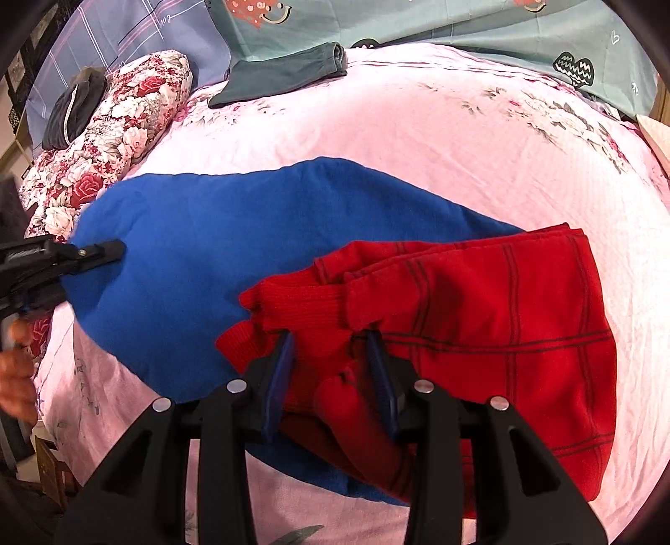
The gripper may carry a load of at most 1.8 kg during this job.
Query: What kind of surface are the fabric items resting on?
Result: They are resting on a bed covered with a pink floral sheet.
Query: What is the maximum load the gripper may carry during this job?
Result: The gripper may carry at most 1.8 kg.
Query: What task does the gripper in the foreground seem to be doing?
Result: It seems to be handling or folding a piece of red fabric.
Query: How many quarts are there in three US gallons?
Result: There are 12 quarts in three US gallons.
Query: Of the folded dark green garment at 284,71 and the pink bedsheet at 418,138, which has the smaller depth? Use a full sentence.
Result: Looking at the folded dark green garment at 284,71 and the pink bedsheet at 418,138, what sits nearer the lens is the pink bedsheet.
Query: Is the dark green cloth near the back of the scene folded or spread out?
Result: The dark green cloth is folded.
